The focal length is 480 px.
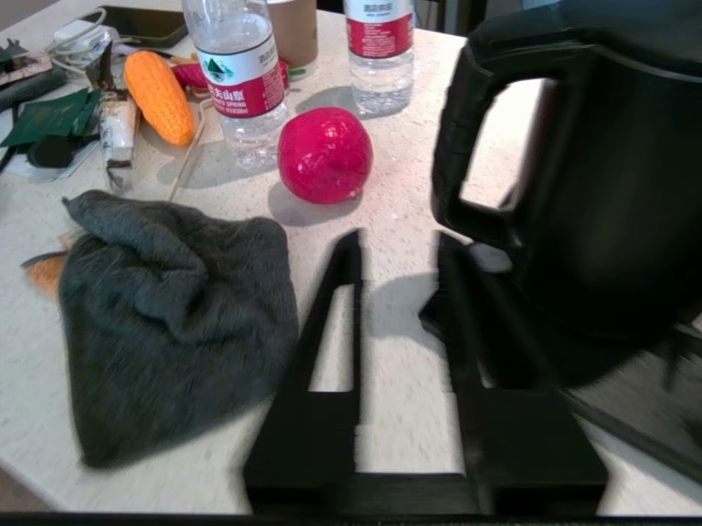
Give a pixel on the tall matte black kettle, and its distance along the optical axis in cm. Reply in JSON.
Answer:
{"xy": [636, 168], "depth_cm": 23.1}

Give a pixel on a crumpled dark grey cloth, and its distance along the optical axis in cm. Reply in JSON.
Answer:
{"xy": [175, 314], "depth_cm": 32.7}

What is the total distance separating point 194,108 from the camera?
0.52 meters

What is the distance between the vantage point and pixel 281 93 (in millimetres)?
417

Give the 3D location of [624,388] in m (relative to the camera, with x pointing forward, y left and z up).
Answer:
(0.297, -0.175, -0.080)

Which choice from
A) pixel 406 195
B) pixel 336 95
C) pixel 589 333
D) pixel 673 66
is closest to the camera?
pixel 673 66

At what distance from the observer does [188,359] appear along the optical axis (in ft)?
1.07

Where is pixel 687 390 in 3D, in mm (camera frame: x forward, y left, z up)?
(294, -214, -81)

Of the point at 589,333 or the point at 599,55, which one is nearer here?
the point at 599,55

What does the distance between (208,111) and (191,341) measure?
0.29 meters

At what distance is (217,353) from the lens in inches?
12.89

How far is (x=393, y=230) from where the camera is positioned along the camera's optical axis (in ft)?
1.30

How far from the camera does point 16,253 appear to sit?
410 millimetres

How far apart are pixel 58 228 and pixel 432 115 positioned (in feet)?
1.22

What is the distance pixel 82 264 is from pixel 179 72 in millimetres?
267

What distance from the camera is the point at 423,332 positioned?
338mm

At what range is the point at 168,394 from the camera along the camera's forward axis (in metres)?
0.31

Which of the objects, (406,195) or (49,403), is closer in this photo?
(49,403)
